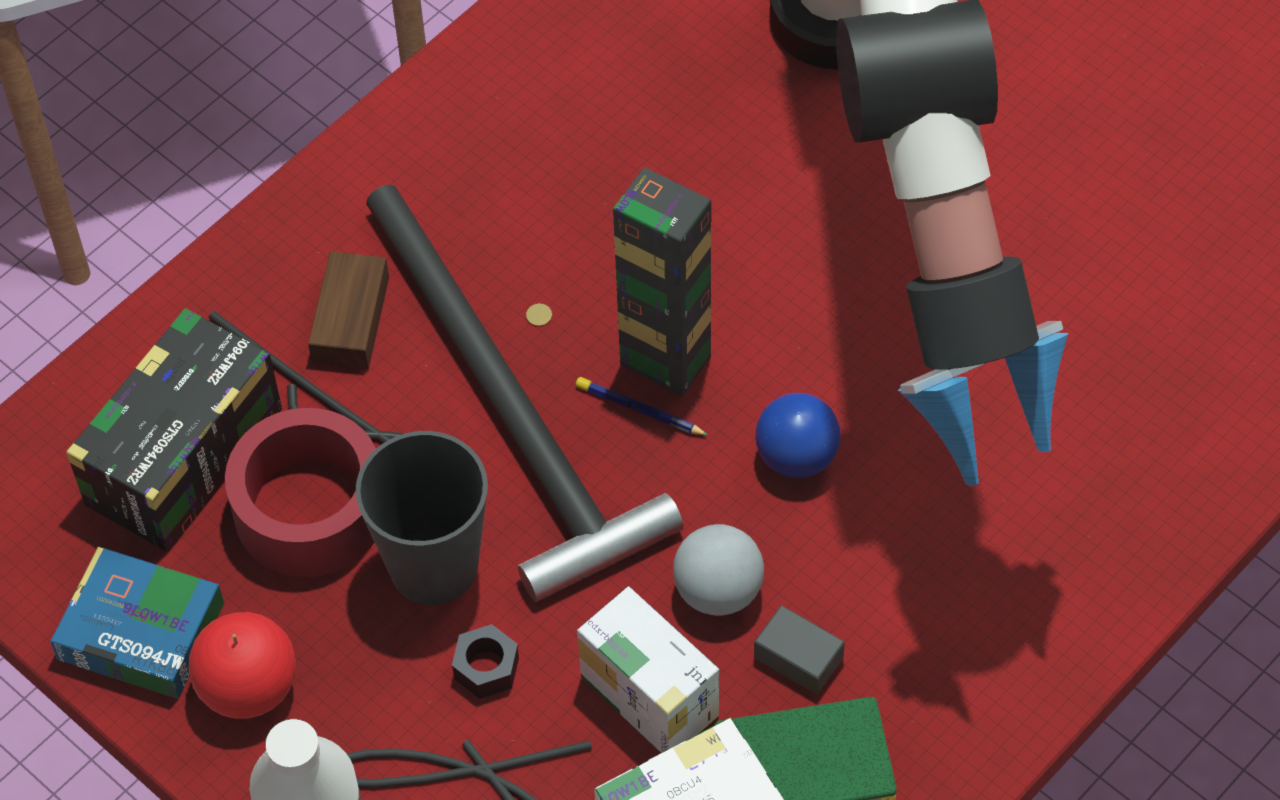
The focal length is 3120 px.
Q: Looking at the picture, what's the actual width of the ball at x=718, y=569 in feet?
A: ~0.2 ft
Q: Depth to the hammer, please. Measure in feet.
A: ~6.9 ft
Q: Tell me the distance from the viewpoint to the block at x=799, y=649. Measure in feet.
A: ~6.6 ft
